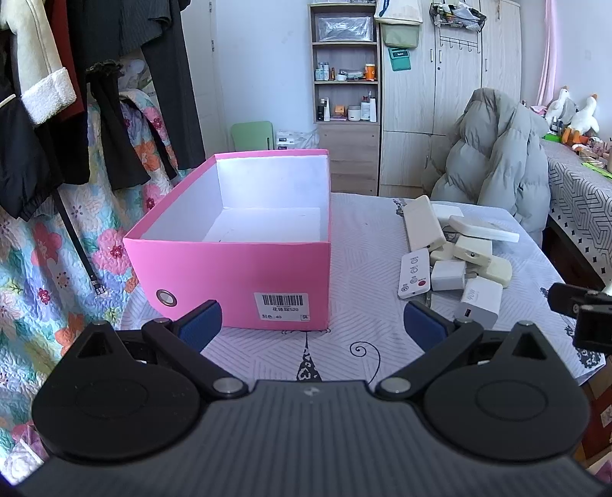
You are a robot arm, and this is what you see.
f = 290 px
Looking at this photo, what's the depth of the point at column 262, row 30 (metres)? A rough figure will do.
~1.86 m
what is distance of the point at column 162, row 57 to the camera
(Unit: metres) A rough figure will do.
~0.78 m
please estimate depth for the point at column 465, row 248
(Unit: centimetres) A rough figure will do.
~31 cm
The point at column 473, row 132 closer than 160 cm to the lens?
yes
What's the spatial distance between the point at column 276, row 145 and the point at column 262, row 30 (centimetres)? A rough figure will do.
~101 cm
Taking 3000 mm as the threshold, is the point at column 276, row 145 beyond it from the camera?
no
